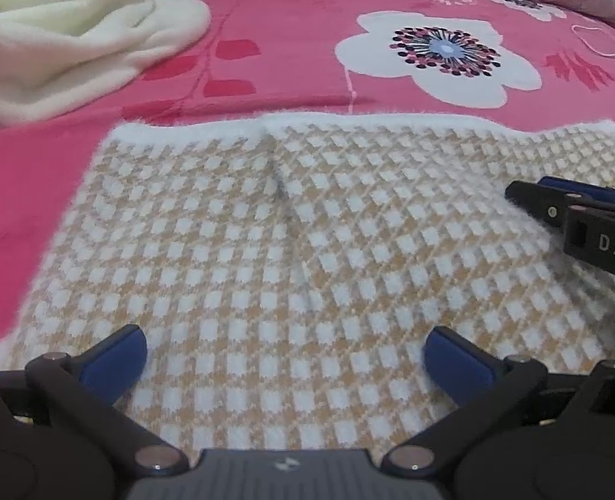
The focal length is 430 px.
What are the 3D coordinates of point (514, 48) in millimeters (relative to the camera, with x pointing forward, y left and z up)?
(469, -273, 257)

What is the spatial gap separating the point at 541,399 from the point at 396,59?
396mm

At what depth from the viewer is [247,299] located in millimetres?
167

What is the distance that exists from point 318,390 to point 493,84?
0.380 m

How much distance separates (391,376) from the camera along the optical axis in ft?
0.479

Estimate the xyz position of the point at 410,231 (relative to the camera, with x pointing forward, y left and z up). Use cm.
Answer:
(17.5, -4.3, 0.8)

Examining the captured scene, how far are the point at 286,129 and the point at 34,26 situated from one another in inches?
11.32

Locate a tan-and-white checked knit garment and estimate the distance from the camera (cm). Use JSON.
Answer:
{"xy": [282, 252], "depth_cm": 18.3}

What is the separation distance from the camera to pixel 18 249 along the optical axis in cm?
21.2

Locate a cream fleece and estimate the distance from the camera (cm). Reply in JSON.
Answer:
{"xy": [39, 27], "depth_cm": 29.8}

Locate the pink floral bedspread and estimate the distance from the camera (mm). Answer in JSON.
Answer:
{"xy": [282, 66], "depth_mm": 380}

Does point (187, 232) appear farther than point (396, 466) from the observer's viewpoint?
Yes

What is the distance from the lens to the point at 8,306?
0.610 ft

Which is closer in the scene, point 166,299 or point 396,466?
point 396,466

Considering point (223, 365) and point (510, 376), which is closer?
point (510, 376)

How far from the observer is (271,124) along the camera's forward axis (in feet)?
0.714

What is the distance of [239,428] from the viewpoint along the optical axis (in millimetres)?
132

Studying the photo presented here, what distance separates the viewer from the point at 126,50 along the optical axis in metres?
0.355

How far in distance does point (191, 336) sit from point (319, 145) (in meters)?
0.109

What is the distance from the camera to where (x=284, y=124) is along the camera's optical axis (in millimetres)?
216
